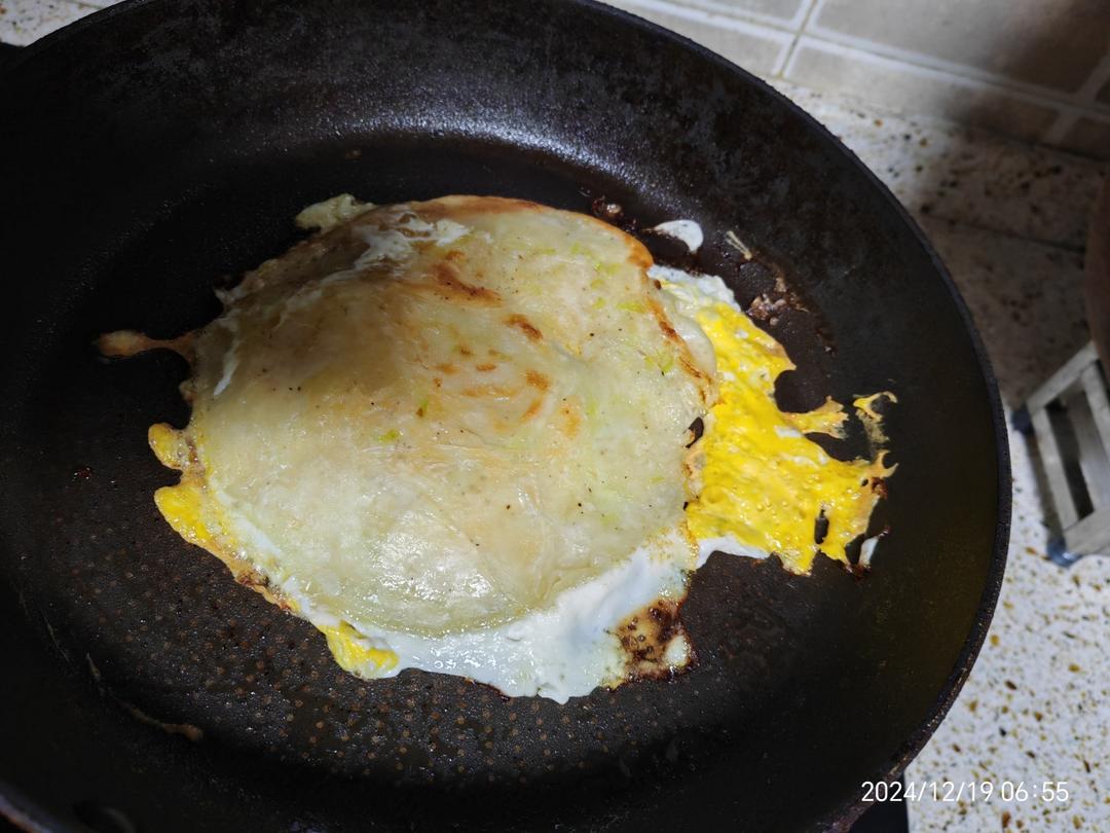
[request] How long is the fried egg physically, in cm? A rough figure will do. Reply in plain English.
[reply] Maybe 22 centimeters.
